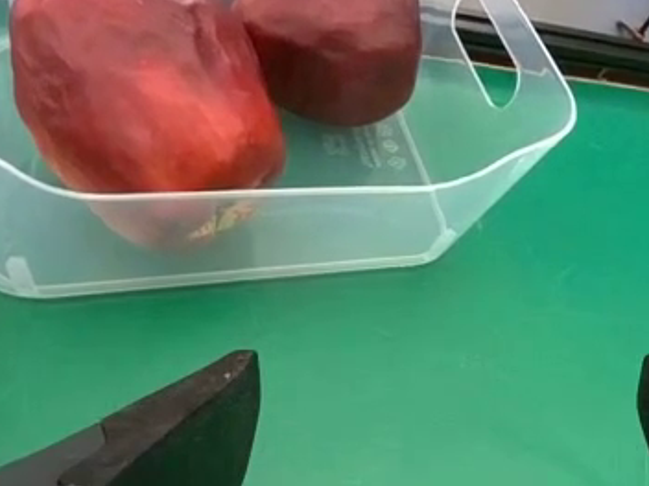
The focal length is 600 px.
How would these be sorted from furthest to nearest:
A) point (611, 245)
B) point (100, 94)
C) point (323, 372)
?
point (611, 245) > point (323, 372) > point (100, 94)

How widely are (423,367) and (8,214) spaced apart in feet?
0.464

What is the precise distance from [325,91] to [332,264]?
0.069 m

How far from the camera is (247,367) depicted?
0.342ft

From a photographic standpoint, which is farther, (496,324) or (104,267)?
(496,324)

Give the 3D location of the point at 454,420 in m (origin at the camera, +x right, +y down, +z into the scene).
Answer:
(0.047, 0.064, 0.209)

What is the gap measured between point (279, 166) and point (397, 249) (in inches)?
2.29

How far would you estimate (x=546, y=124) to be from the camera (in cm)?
20.2

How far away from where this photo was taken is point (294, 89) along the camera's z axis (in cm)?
24.3

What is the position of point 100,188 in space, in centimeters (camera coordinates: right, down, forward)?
(-6.5, -1.5, 18.0)

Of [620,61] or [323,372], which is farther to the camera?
[620,61]

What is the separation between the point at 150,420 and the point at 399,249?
6.16 inches

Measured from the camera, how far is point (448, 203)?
0.202 metres

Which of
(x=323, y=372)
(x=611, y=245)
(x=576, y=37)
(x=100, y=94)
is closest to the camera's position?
(x=100, y=94)

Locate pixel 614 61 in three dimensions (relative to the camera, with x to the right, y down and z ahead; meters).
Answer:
(0.180, -0.112, 0.361)

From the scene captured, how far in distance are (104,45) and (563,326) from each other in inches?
7.84

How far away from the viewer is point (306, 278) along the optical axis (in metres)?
0.228

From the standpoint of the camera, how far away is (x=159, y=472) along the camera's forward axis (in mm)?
76

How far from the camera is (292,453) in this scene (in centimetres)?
18.9

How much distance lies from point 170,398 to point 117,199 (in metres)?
0.083

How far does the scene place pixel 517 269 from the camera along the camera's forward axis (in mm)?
257

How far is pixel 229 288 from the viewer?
218mm

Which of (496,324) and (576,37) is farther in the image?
(576,37)
